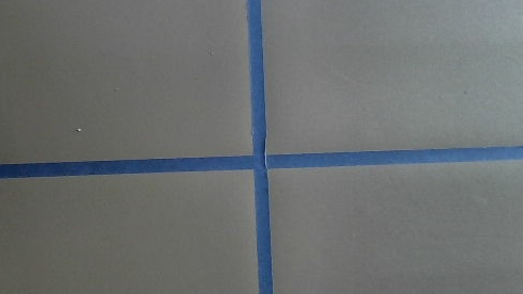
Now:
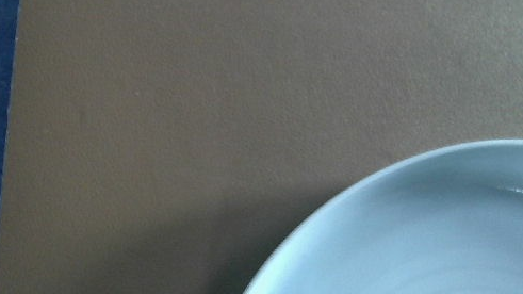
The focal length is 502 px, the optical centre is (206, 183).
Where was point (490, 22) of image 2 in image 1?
[485, 256]
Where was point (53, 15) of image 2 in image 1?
[287, 287]
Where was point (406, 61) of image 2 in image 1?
[448, 280]
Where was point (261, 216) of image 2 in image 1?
out of view
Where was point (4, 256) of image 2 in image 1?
out of view
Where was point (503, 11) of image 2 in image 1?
[491, 249]
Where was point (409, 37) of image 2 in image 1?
[447, 269]
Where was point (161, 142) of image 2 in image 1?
out of view
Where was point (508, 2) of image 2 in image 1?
[492, 245]
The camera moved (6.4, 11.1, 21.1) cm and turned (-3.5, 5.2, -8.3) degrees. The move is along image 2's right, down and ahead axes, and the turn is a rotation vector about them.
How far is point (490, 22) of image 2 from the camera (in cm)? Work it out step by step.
In image 1: (485, 256)
Lens distortion: small
With the camera's turn undone = (485, 256) rotated by (3.5, -5.2, 8.3) degrees = (416, 257)
Parallax in y = 257 − 22 = 235 px
Pixels from centre = 257 − 183 = 74 px
Depth = (focal length × move down − pixels from centre × move ahead) / parallax = (502 × 11.1 − 74 × 21.1) / 235 = (5572.2 − 1561.4) / 235 = 4010.8 / 235 = 17.1 cm
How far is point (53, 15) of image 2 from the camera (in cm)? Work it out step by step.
In image 1: (287, 287)
Lens distortion: small
With the camera's turn undone = (287, 287) rotated by (3.5, -5.2, 8.3) degrees = (227, 262)
Parallax in y = 262 − 15 = 247 px
Pixels from centre = 262 − 183 = 79 px
Depth = (focal length × move down − pixels from centre × move ahead) / parallax = (502 × 11.1 − 79 × 21.1) / 247 = (5572.2 − 1666.9) / 247 = 3905.3 / 247 = 15.8 cm
